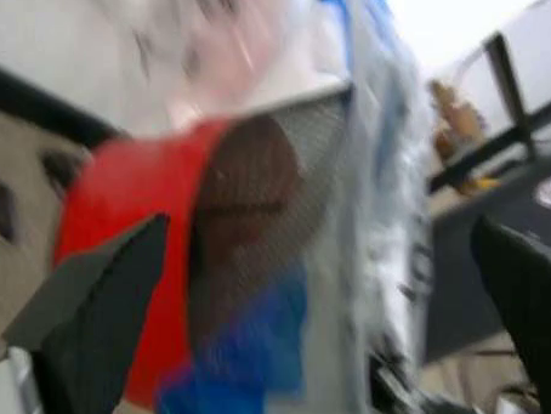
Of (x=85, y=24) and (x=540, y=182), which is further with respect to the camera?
(x=540, y=182)

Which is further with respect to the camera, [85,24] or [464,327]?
[464,327]

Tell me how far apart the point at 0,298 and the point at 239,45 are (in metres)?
0.329

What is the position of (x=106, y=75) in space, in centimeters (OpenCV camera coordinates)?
(-21.3, -12.4, 50.8)

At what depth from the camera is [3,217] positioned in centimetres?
46.1

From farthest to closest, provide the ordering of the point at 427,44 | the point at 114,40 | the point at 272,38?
the point at 427,44 → the point at 114,40 → the point at 272,38

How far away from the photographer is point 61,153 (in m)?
0.547

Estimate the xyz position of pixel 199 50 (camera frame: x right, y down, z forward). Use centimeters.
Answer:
(-7.5, -11.8, 40.4)

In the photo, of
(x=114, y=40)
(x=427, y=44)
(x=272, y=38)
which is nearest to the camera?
(x=272, y=38)

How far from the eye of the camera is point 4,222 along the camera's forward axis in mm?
461

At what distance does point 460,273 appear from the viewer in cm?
73.9

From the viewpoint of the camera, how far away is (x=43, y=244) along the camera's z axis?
488 mm

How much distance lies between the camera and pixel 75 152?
0.565m

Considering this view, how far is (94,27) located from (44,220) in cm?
19.1

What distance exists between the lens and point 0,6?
414 millimetres

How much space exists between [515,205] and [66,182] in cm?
73.5

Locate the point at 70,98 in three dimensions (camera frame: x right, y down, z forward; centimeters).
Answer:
(-26.5, -10.5, 52.1)

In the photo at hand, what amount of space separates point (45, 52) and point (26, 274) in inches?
7.63

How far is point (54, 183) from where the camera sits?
0.526 m

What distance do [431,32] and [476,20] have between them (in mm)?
74

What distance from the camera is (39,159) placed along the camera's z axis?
520 mm
